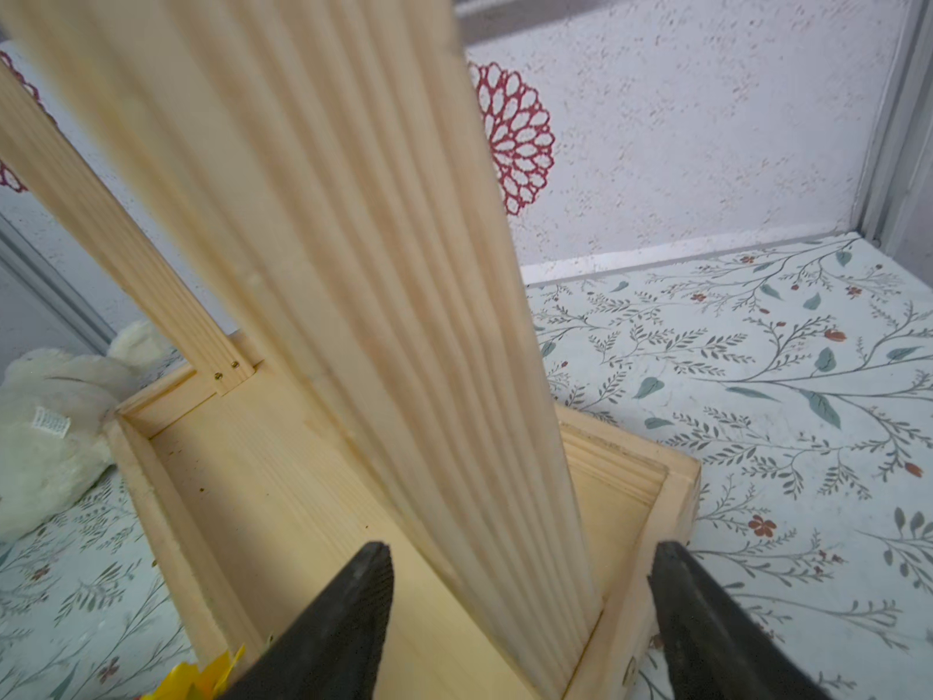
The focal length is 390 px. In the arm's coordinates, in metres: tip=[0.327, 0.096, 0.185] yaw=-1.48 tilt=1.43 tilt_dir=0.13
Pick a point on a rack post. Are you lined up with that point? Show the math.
Rack post: at (361, 272)
Going straight down, the gripper lands at: (524, 566)
Gap right in the picture ≈ -0.005 m
Gap up in the picture ≈ 0.001 m
Picture right, in the arm's axes = (cos(yaw), sin(yaw)) = (cos(-1.48), sin(-1.48)) = (0.091, -0.996)
Picture up, in the arm's axes = (-sin(yaw), cos(yaw)) = (0.996, 0.091)
Move = gap right × picture right + gap up × picture up = -0.005 × (0.091, -0.996) + 0.001 × (0.996, 0.091) = (0.001, 0.005) m
New position = tip + move = (0.327, 0.096) + (0.001, 0.005) = (0.328, 0.101) m
Distance to move = √(0.001² + 0.005²) = 0.005 m
Lined up (within 0.02 m)? 0.005 < 0.02, so yes
